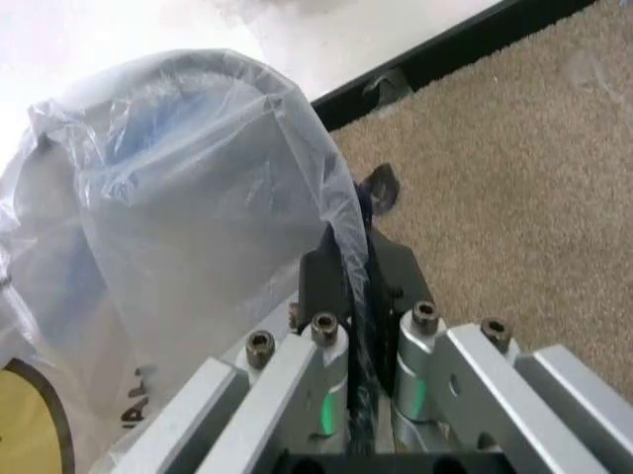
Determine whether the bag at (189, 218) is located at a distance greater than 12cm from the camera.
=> Yes.
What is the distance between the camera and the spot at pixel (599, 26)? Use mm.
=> The camera is 382mm from the spot at pixel (599, 26).
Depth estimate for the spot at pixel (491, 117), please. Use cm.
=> 40.6cm, roughly.
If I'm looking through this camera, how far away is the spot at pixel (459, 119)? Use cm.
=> Close to 42.5cm.
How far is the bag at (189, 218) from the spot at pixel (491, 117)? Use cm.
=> It comes to 39.7cm.
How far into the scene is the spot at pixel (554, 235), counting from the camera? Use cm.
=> Looks like 32.4cm.
